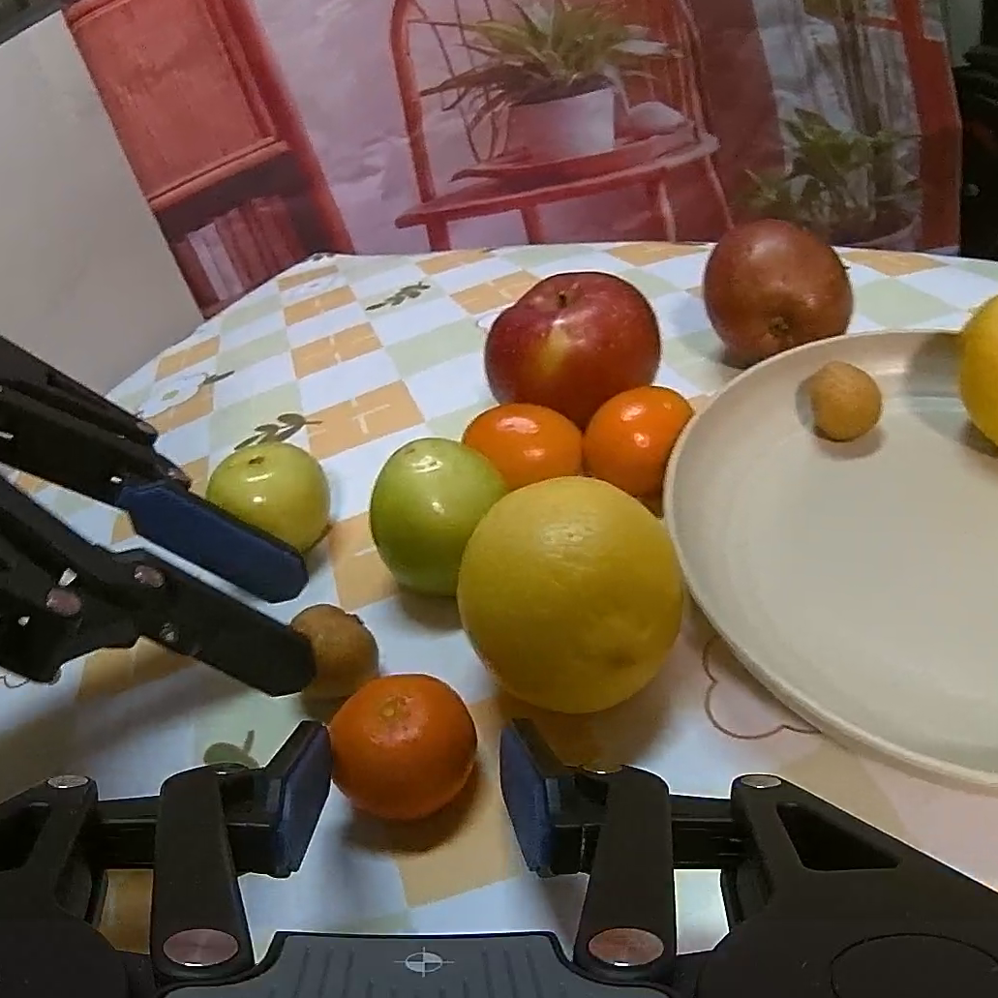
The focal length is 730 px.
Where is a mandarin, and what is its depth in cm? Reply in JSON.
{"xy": [401, 747], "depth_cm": 14.5}
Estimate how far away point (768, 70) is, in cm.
73.2
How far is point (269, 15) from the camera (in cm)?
63.9
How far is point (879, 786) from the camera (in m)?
0.134
